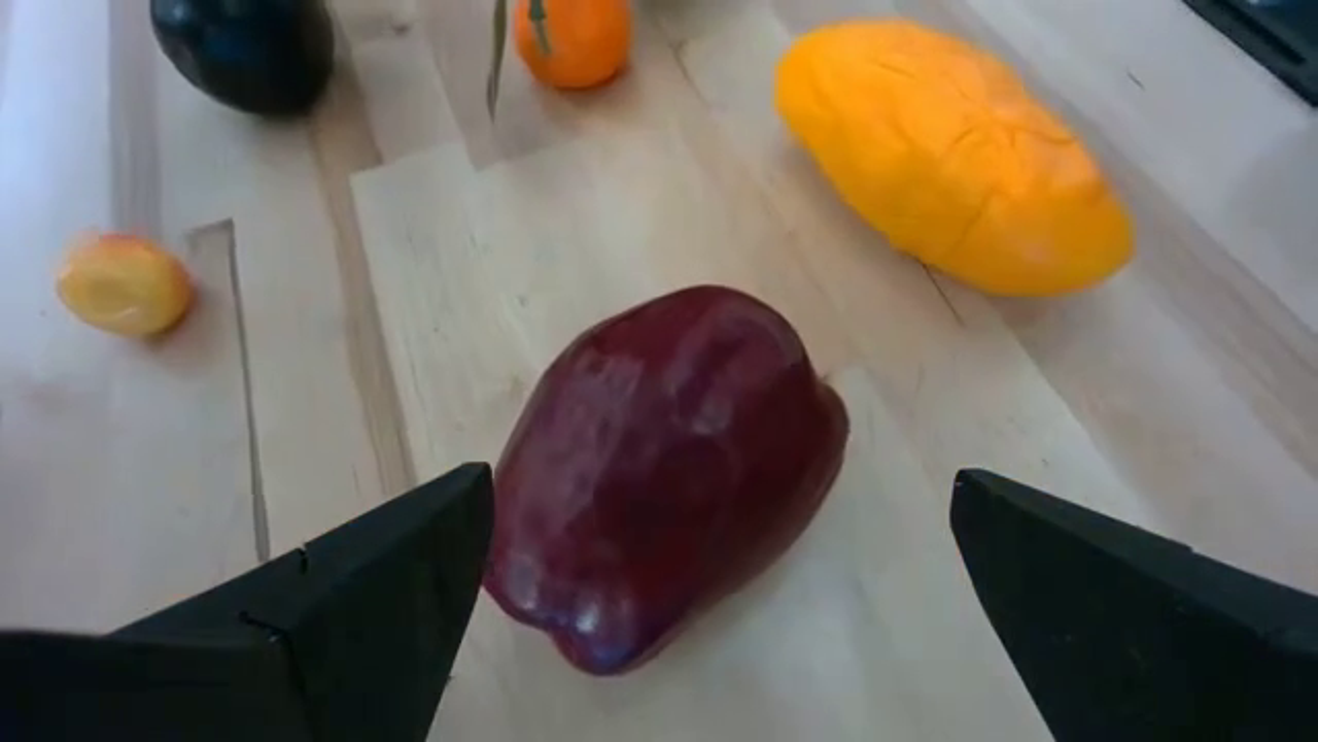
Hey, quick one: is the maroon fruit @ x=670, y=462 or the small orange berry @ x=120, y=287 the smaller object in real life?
the small orange berry

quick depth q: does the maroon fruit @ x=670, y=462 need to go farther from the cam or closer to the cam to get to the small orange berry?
farther

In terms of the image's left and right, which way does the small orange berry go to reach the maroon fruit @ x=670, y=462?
right

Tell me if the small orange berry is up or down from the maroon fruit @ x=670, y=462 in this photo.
up

